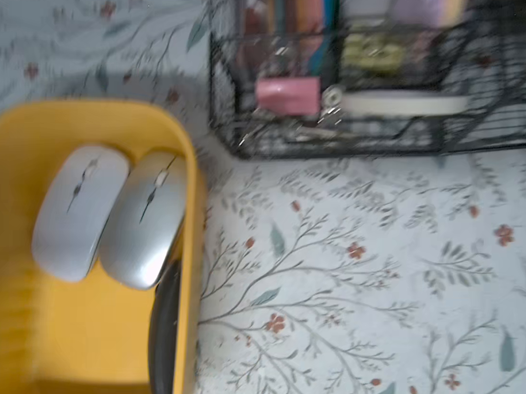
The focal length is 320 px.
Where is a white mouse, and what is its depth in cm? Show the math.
Location: (81, 197)
Edges: (52, 274), (101, 145)
Apparent span = √((101 - 52)² + (274 - 145)²) = 138 px
Actual span ≈ 10.9 cm
Depth = focal length · actual span / apparent span = 320 · 10.9 / 138 = 25.3 cm
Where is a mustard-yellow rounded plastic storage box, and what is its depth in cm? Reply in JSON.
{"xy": [42, 379], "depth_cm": 27.1}
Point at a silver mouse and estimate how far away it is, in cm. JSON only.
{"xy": [147, 212], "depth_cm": 26.2}
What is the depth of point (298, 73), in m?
0.275
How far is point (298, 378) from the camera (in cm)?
27.4
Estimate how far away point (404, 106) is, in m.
0.210
